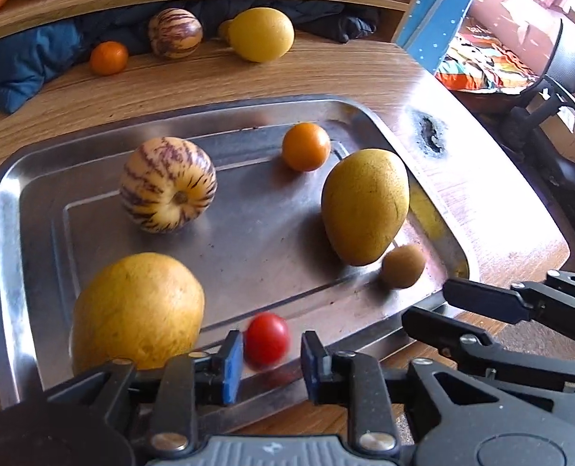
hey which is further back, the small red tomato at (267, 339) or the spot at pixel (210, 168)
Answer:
the spot at pixel (210, 168)
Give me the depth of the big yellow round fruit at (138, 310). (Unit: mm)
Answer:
124 millimetres
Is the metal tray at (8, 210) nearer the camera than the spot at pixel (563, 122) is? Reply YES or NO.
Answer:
YES
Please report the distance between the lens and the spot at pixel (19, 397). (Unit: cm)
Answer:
11.6 centimetres
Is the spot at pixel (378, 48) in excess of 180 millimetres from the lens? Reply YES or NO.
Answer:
YES
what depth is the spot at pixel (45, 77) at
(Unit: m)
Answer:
0.232 metres
